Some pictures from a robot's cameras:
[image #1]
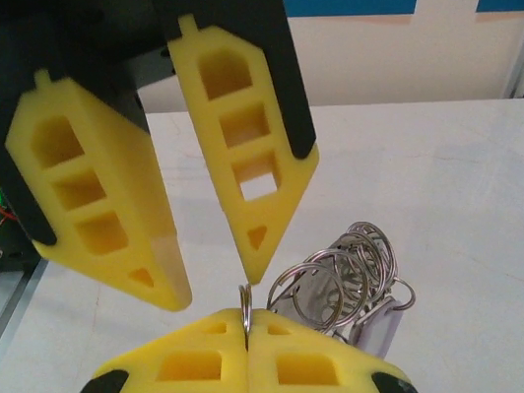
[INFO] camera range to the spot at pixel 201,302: 11.8 inches.
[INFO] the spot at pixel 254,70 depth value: 3.3 inches.
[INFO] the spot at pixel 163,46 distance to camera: 4.6 inches.
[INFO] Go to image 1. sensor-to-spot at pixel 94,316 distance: 11.3 inches.
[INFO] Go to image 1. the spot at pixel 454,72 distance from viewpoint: 28.1 inches.
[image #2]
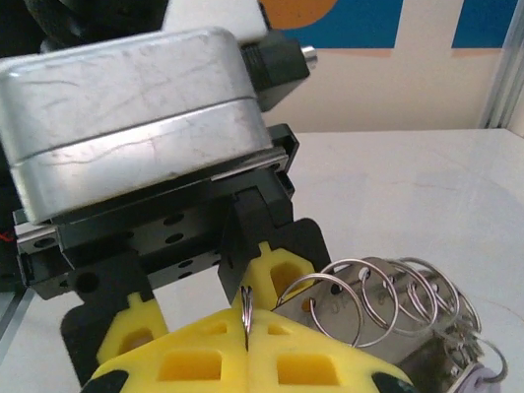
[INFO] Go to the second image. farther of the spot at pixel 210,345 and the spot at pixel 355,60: The spot at pixel 355,60.
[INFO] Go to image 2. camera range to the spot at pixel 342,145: 24.7 inches.
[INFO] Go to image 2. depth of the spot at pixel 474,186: 20.8 inches.
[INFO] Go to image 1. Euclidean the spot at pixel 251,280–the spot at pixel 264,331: 0.8 inches.
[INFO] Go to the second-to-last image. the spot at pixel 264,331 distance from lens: 3.1 inches.
